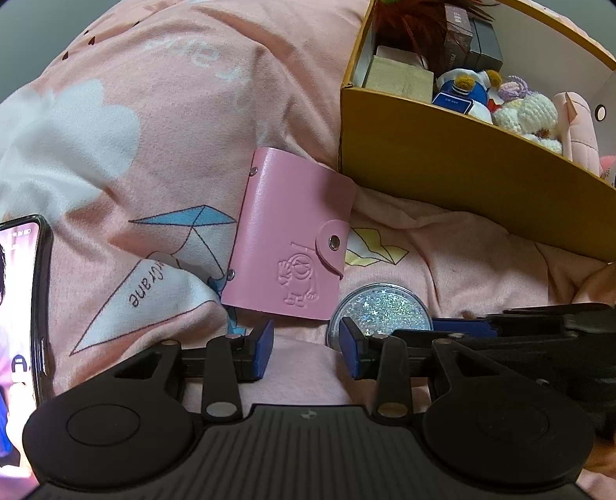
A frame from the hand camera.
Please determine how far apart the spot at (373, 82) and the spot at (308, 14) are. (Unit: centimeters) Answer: 11.0 cm
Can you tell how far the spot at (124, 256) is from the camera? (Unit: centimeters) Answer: 10.5 cm
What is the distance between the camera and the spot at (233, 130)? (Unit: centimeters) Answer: 15.0 cm
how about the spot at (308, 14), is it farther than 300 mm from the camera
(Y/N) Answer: N
